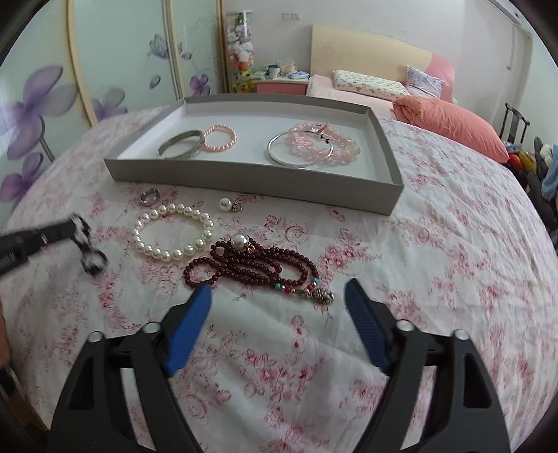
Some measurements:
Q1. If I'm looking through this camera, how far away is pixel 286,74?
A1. Maybe 160.9 cm.

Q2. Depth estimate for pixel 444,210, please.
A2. Around 18.2 cm.

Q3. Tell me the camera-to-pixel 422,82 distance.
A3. I'd estimate 132.2 cm.

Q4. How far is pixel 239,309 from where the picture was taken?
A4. 12.7 cm, roughly.

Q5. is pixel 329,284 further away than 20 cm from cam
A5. nope

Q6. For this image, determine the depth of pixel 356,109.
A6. Pixel 356,109 sits about 28.6 cm away.

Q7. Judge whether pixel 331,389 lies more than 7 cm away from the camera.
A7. yep

